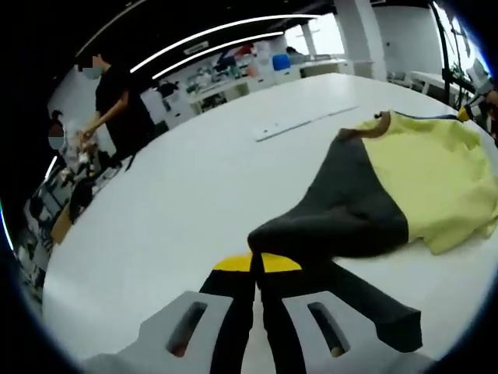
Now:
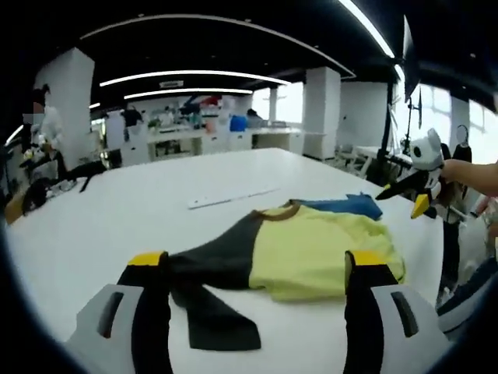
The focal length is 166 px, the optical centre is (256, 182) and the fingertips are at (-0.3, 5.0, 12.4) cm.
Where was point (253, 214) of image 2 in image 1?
[343, 134]
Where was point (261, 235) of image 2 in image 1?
[373, 157]
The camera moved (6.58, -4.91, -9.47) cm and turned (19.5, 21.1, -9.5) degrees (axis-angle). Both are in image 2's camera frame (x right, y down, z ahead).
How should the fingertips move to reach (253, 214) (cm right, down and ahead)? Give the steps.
Match in image 1: (343, 134)
Lens distortion: too large to triangulate
Depth by eye ≈ 39.2 cm
Right of the camera = (x − centre x) × depth ÷ focal length = (253 − 256) × 39.2 ÷ 166 = -0.7 cm
Down from the camera = (y − centre y) × depth ÷ focal length = (214 − 182) × 39.2 ÷ 166 = 7.6 cm
From the fingertips = (right, down, depth) − fingertips = (-0.7, 7.6, 39.2) − (-0.3, 5.0, 12.4) = (-0.4, 2.6, 26.8) cm
Would closing now pinch that exact spot? no
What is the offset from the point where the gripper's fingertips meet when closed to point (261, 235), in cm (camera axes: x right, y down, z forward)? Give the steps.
Match in image 1: (373, 157)
Lens distortion: too large to triangulate
Depth by eye ≈ 32.6 cm
Right of the camera ≈ 1.2 cm
Down from the camera ≈ 10.7 cm
From the fingertips = (right, down, depth) − fingertips = (1.2, 10.7, 32.6) − (-0.3, 5.0, 12.4) = (1.5, 5.7, 20.2) cm
Would closing now pinch that exact spot? no
